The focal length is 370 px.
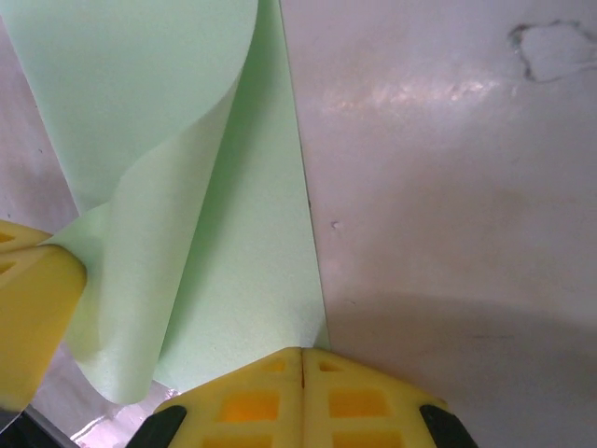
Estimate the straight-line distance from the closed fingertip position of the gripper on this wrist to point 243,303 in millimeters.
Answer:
22

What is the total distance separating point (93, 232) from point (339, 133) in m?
0.073

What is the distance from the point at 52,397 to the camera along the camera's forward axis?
0.849 feet

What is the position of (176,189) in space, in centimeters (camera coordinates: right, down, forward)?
(-2.7, -0.8, 8.1)

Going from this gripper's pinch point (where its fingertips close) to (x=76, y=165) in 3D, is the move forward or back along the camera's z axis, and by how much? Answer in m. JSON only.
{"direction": "forward", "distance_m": 0.034}

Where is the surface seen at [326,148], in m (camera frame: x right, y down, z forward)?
(0.005, -0.015, 0.070)

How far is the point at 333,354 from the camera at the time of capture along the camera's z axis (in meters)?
0.085

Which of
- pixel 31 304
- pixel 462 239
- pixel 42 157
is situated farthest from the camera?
pixel 42 157

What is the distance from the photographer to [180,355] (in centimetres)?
12.8

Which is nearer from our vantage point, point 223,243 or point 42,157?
point 223,243

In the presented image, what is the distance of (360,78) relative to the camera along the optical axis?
0.062 metres

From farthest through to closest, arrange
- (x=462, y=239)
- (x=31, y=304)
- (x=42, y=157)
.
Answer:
(x=42, y=157) > (x=31, y=304) > (x=462, y=239)

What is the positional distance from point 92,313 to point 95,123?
5.8 cm

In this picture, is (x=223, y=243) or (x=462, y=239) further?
(x=223, y=243)

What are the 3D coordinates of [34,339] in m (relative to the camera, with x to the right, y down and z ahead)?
(-0.067, 0.028, 0.092)

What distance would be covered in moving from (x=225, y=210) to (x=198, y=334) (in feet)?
0.157

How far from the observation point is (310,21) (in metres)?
0.064

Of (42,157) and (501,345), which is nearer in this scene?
(501,345)

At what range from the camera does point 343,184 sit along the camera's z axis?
0.071 m

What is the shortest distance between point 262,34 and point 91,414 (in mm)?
242

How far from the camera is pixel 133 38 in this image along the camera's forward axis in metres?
0.089

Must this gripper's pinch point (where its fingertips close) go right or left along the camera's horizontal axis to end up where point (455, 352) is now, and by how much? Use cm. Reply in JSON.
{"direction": "right", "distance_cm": 2.9}

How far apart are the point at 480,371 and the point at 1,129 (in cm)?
19.5

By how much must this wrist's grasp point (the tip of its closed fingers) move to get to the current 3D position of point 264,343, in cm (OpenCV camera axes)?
(-1.0, -0.3, 0.7)

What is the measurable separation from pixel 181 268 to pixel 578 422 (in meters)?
0.090

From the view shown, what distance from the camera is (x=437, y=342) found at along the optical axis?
2.77 inches

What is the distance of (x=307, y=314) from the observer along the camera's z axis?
8.8 centimetres
